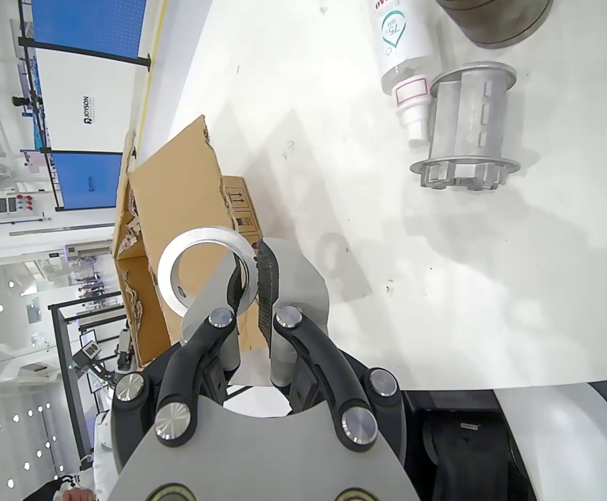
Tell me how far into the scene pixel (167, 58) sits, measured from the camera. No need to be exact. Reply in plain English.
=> Around 2.25 meters.
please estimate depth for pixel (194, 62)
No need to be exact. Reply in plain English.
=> Looks like 0.46 meters.
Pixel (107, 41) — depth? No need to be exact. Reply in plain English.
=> It's about 2.12 meters away.
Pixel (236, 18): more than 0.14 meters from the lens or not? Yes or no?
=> Yes
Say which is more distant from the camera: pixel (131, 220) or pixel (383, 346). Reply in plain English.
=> Probably pixel (131, 220).
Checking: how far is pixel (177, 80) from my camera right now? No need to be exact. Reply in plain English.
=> Depth: 2.13 meters.
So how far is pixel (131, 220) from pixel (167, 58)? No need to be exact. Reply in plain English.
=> approx 2.82 meters
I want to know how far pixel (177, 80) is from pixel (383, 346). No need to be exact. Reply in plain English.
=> roughly 2.76 meters
